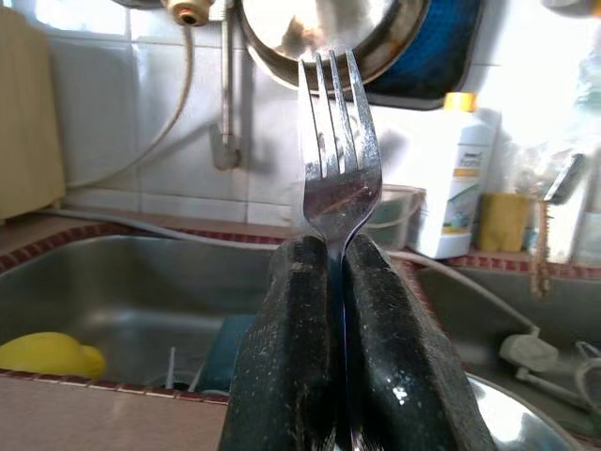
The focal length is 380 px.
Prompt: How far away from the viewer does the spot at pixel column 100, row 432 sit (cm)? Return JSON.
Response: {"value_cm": 21.7}

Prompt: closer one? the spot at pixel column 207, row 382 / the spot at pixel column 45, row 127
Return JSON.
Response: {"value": "spot at pixel column 207, row 382"}

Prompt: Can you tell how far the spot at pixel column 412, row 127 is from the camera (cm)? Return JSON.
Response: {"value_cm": 58.9}

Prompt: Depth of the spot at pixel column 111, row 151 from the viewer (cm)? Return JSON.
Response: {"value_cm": 62.7}

